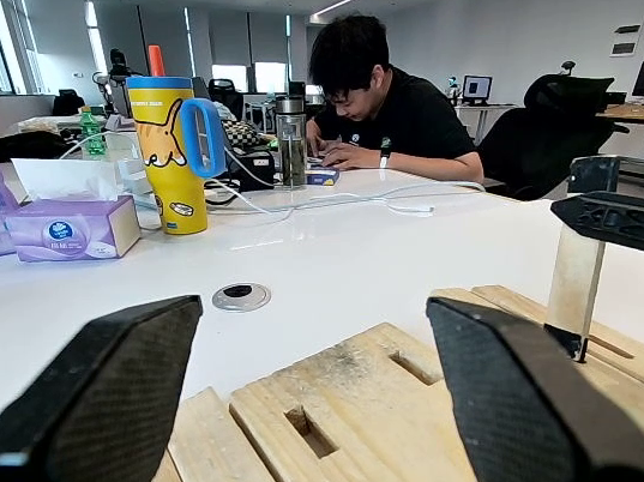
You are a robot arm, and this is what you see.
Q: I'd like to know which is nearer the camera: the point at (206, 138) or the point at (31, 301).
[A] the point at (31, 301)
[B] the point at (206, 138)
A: A
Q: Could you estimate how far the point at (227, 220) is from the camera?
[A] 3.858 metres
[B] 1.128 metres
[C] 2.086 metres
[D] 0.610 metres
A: D
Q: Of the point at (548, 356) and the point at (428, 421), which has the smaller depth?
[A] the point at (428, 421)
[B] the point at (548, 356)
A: B
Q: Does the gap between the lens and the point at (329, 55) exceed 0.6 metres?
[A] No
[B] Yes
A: B
